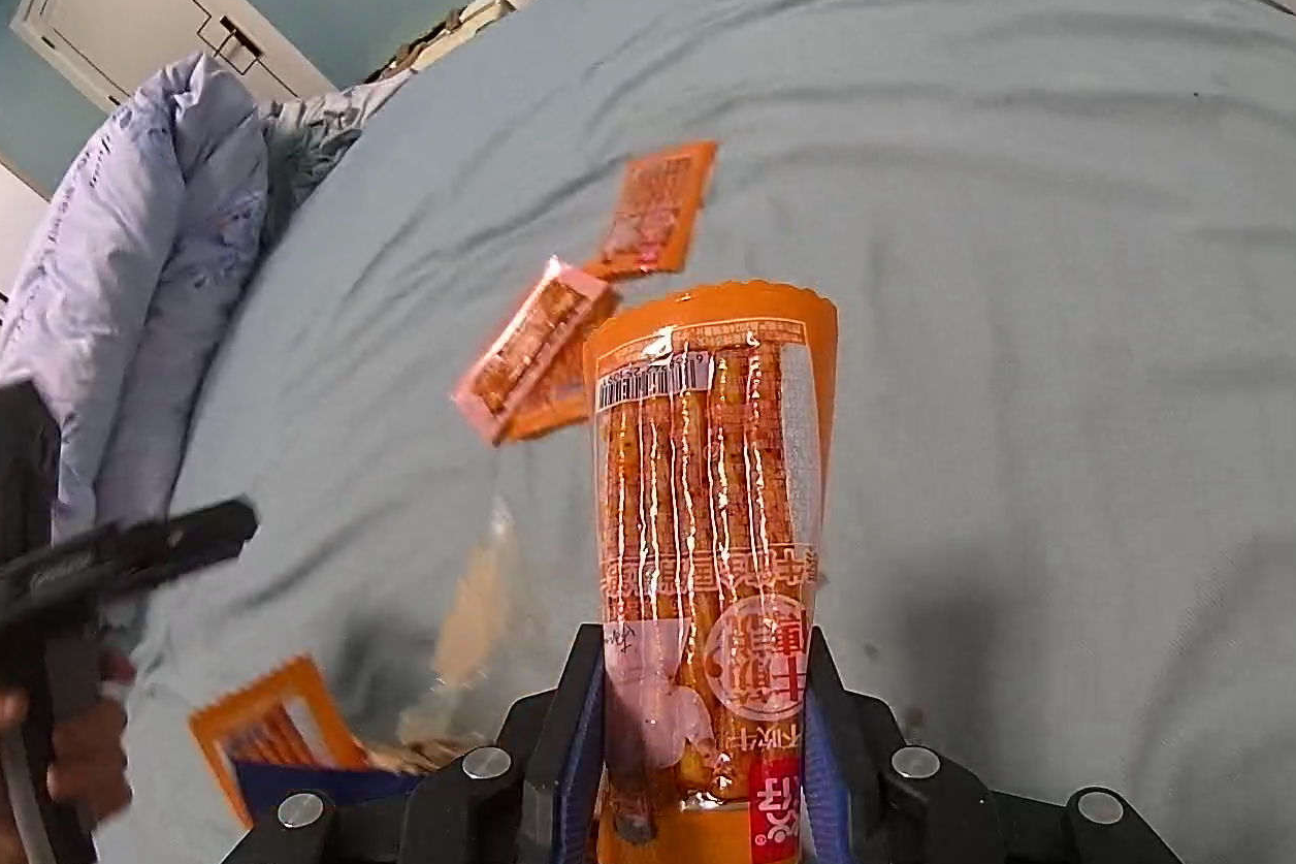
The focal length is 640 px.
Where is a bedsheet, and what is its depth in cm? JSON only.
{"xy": [1176, 510], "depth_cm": 17.6}
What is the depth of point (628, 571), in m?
0.104
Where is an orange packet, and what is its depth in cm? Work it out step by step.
Position in the image: (500, 380)
Endpoints: (471, 423), (580, 269)
Span in the image = √((580 − 471)² + (423 − 269)²) = 189 px
Physical span ≈ 11.0 cm
Depth = focal length × physical span ÷ span in the image = 640 × 11.0 ÷ 189 = 37.2 cm
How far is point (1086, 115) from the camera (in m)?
0.251
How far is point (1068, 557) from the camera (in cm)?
19.0
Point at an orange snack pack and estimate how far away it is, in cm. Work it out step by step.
Position in the image: (712, 389)
Endpoints: (600, 580), (814, 588)
Span in the image = √((814 − 600)² + (588 − 580)²) = 214 px
Physical span ≈ 3.6 cm
Depth = focal length × physical span ÷ span in the image = 640 × 3.6 ÷ 214 = 10.8 cm
